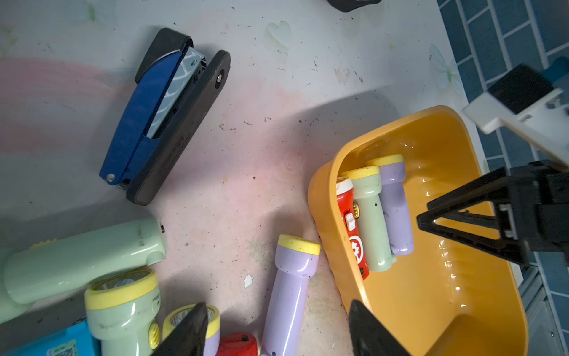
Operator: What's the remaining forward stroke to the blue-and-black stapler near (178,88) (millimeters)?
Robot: 141 millimeters
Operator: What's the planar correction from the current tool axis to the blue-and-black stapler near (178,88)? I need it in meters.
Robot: Left by 0.091 meters, then up by 0.083 meters
